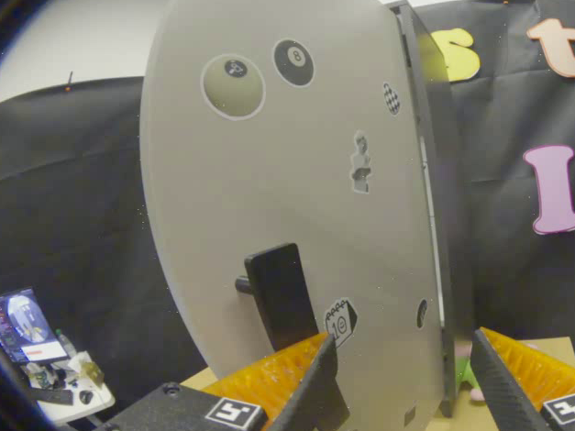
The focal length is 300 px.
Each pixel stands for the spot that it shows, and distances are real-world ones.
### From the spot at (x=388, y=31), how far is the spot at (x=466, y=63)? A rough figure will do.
645 millimetres.

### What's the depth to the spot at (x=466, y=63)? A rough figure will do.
716 millimetres.

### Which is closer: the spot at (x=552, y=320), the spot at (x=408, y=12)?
The spot at (x=408, y=12).

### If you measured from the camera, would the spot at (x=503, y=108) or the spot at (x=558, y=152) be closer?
The spot at (x=558, y=152).

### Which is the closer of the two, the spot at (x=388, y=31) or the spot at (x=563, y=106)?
The spot at (x=388, y=31).

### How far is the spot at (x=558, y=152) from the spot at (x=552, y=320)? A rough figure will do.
692 millimetres.

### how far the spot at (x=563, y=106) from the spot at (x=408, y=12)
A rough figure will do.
674 millimetres.

